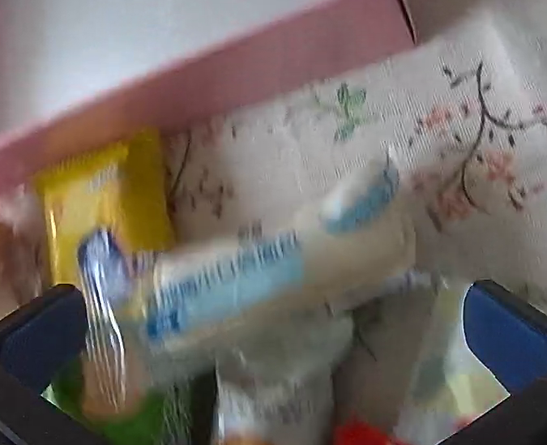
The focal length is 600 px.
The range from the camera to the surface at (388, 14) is 7.2 in.
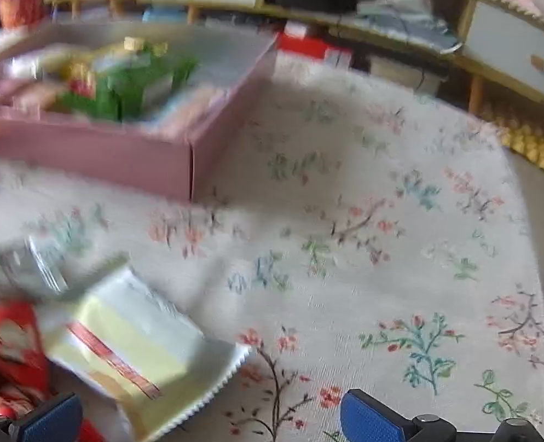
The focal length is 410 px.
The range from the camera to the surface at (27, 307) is 6.1 in.
